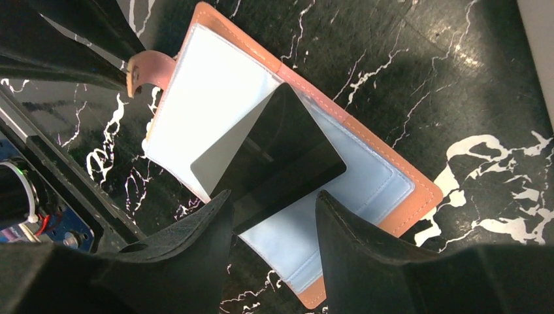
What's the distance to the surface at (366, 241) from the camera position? About 8.2 cm
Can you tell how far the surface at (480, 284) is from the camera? About 3.3 cm
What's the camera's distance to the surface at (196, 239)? About 8.3 cm
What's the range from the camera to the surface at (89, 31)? About 14.7 cm
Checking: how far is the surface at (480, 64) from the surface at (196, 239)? About 12.7 cm
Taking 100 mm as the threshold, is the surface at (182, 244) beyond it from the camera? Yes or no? No
